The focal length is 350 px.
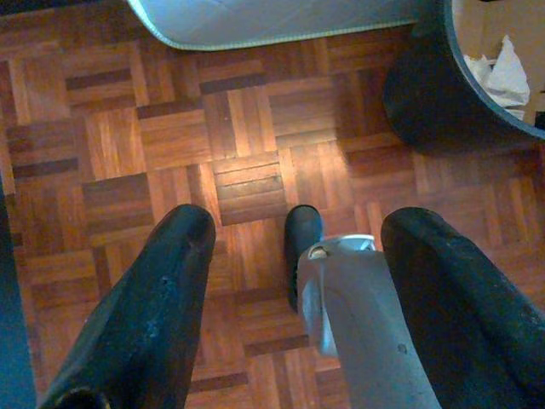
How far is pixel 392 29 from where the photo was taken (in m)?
0.623

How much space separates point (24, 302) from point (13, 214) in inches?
6.56

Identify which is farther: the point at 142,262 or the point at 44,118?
the point at 44,118

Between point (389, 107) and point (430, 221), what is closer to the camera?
point (430, 221)

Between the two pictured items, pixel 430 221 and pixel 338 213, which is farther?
pixel 338 213

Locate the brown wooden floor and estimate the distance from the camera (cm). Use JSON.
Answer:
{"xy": [170, 152], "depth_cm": 63.4}

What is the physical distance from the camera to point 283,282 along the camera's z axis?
25.16 inches

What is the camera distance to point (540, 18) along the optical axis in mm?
463

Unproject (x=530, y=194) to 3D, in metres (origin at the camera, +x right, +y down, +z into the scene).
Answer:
(0.486, -0.032, 0.638)

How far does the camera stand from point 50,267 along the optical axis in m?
0.640

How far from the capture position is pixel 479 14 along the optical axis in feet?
1.549

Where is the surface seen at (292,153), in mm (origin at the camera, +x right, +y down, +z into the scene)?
(36, -106, 638)

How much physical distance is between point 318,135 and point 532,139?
33.7 cm

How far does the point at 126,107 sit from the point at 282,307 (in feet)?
1.540

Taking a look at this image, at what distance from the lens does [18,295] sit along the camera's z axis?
2.073ft

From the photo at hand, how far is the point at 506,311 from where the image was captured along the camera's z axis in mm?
59

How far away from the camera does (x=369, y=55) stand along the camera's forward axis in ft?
2.055

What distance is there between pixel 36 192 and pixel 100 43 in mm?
304
